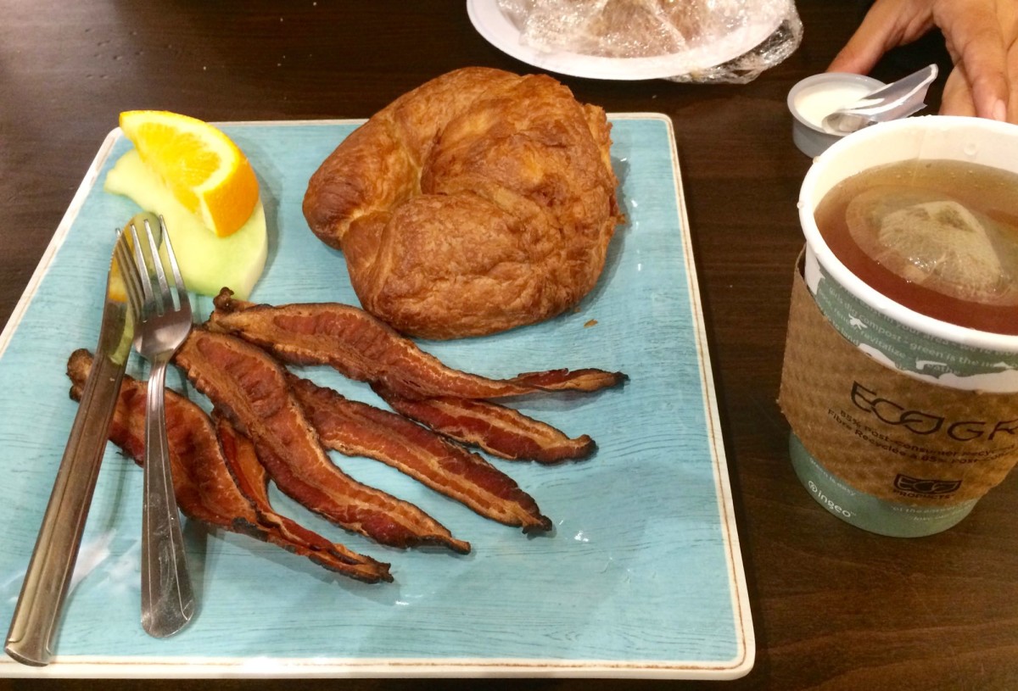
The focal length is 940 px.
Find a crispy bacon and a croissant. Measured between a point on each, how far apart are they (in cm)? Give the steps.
Crispy bacon: at (378, 352), depth ≈ 38.9 cm
Croissant: at (472, 204), depth ≈ 39.0 cm
Difference in the image plane ≈ 7.2 cm
Depth difference = 39.0 - 38.9 = 0.1 cm
Straight-line distance = sqrt(difference in the image plane^2 + depth difference^2) = sqrt(7.2^2 + 0.1^2) = 7.2 cm
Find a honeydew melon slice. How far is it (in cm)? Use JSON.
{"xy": [194, 236], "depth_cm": 43.3}
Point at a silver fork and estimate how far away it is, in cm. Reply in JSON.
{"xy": [159, 481], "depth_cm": 33.8}
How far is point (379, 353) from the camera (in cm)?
38.9
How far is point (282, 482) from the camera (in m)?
0.356
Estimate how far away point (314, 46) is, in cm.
59.6
